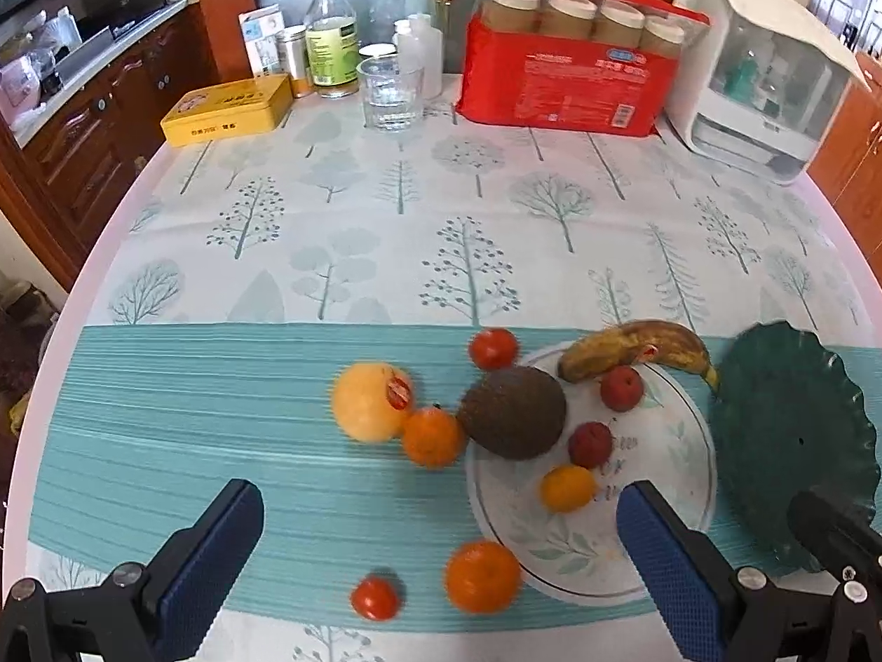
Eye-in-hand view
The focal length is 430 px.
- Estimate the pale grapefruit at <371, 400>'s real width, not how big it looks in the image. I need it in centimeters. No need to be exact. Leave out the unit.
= 5
